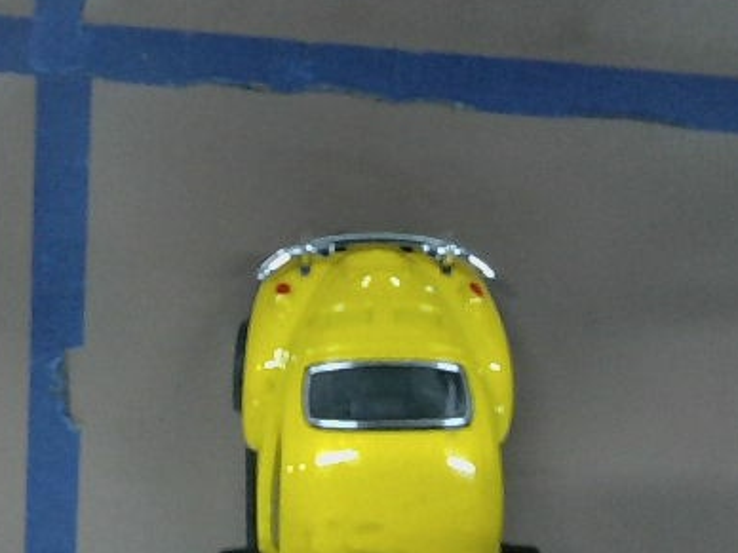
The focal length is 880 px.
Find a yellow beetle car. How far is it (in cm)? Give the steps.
Location: (373, 356)
Edge pixels: (253, 485), (501, 485)
Span in the image = 501 − 253 = 248 px
Real span ≈ 4.0 cm
Depth = focal length × real span / span in the image = 880 × 4.0 / 248 = 14.2 cm
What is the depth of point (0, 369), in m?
0.168
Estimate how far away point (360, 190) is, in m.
0.164
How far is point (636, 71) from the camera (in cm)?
16.2
